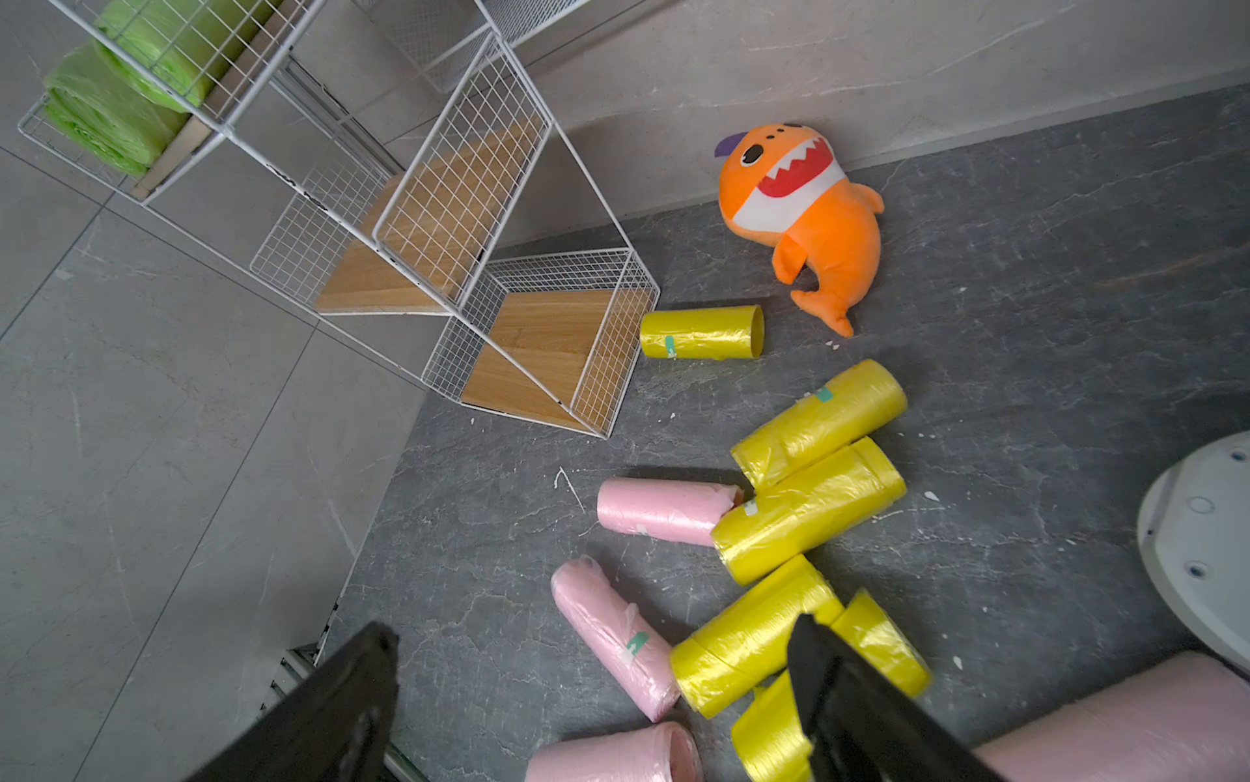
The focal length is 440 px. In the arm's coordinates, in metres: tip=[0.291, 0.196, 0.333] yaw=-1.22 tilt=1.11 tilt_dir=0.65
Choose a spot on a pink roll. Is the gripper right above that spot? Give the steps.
Pink roll: pixel (631, 650)
Going straight down, the gripper lands at: (819, 676)
Error right in the picture ~ -0.135 m
Error up in the picture ~ 0.016 m
Picture right, in the arm's axes = (cos(yaw), sin(yaw)) = (cos(-1.22), sin(-1.22)) = (0.344, -0.939)
Picture up, in the arm's axes = (-sin(yaw), cos(yaw)) = (0.939, 0.344)
Move = error right * picture right + error up * picture up = -0.135 * (0.344, -0.939) + 0.016 * (0.939, 0.344) = (-0.031, 0.132) m
Target = tip + move = (0.291, 0.196) + (-0.031, 0.132) = (0.260, 0.328) m
Length of the move = sqrt((-0.031)**2 + 0.132**2) = 0.136 m
Lined up (within 0.02 m)? 0.136 >= 0.02, so no
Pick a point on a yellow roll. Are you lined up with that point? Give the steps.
Yellow roll: pixel (857, 403)
Going straight down, the gripper lands at: (819, 676)
Error right in the picture ~ 0.076 m
Error up in the picture ~ 0.173 m
Picture right, in the arm's axes = (cos(yaw), sin(yaw)) = (cos(-1.22), sin(-1.22)) = (0.344, -0.939)
Picture up, in the arm's axes = (-sin(yaw), cos(yaw)) = (0.939, 0.344)
Move = error right * picture right + error up * picture up = 0.076 * (0.344, -0.939) + 0.173 * (0.939, 0.344) = (0.189, -0.012) m
Target = tip + move = (0.291, 0.196) + (0.189, -0.012) = (0.480, 0.184) m
Length of the move = sqrt(0.189**2 + (-0.012)**2) = 0.189 m
Lined up (within 0.02 m)? 0.189 >= 0.02, so no
